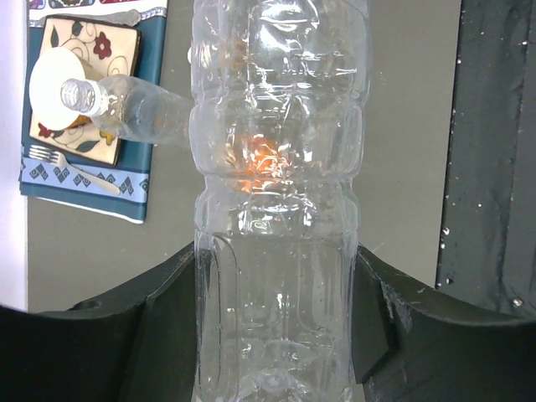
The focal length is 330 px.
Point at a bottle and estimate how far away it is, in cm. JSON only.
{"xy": [129, 108], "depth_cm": 31.2}
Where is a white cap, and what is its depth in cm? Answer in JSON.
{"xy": [59, 64], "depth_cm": 47.4}
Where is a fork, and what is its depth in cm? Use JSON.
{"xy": [39, 152], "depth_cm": 58.0}
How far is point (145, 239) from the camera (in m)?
0.519
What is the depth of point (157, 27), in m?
0.480
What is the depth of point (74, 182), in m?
0.565
